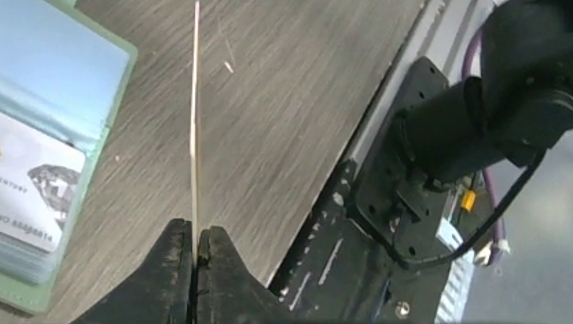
What's the distance to the point at [349, 206] from the camera position? Answer: 39.0 cm
What's the distance to the point at [253, 246] from the camera position? Answer: 32.9 cm
What's the distance to the point at [418, 155] from the camera position? Answer: 43.5 cm
What's the distance to the point at [355, 47] from the camera position? Answer: 47.9 cm
What's the distance to the point at [476, 6] from the camera position? Answer: 65.9 cm
